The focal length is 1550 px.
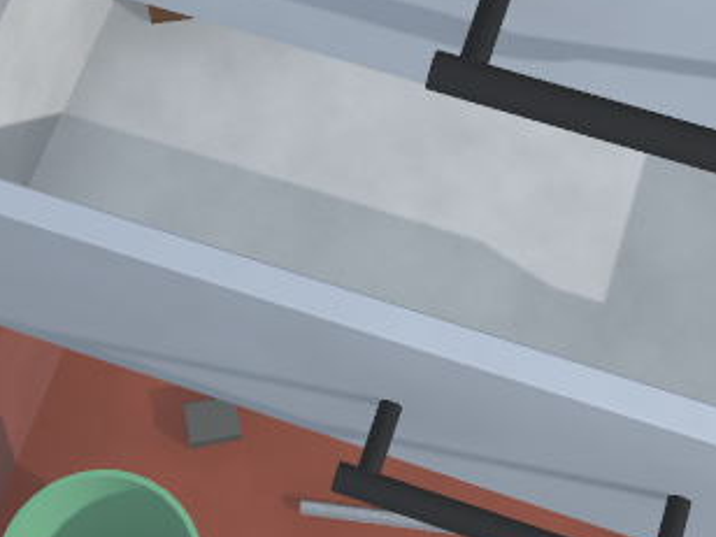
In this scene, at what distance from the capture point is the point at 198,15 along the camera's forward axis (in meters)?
0.492

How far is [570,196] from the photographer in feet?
2.090

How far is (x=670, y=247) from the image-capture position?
24.78 inches

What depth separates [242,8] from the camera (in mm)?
479

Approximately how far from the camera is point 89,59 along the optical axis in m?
0.657

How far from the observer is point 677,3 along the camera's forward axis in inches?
16.03

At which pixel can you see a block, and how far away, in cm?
[212, 421], 74.0 cm

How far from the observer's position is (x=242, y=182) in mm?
636

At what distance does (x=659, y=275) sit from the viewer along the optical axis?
62.5 centimetres
